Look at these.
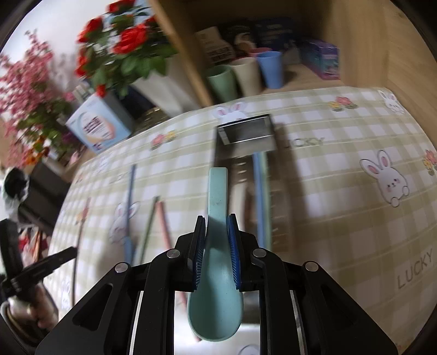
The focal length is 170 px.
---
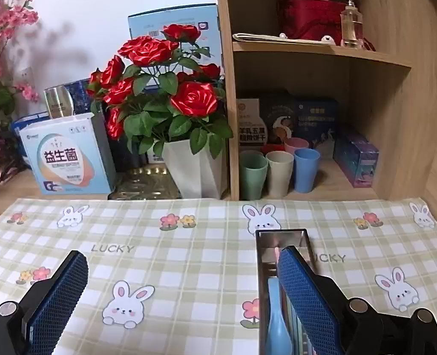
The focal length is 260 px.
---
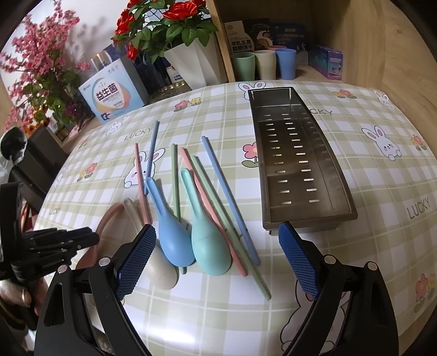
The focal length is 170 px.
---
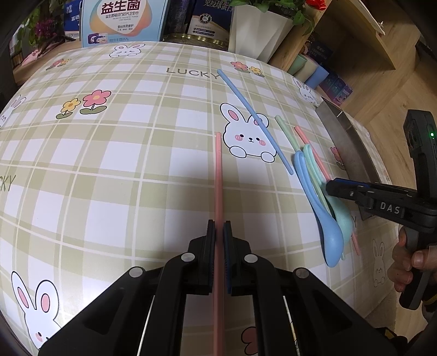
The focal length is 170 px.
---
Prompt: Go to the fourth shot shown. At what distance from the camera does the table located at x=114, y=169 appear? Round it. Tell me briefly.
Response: 5 in, roughly.

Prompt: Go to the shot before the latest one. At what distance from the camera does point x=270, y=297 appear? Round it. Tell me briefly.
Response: 5 in from the camera.

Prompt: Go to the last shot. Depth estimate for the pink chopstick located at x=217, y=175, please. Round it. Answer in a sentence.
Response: The camera is 6 in from the pink chopstick located at x=217, y=175.

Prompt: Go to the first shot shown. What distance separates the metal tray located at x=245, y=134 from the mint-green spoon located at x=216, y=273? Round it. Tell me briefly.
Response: Somewhere around 10 in.

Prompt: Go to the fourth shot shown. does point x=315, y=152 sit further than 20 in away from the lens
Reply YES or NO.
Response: NO.

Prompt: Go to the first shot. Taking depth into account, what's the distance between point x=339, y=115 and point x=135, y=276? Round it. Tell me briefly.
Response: Looks like 15 in.

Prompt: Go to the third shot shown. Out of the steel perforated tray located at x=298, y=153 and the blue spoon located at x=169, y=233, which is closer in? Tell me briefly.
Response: Closer: the blue spoon

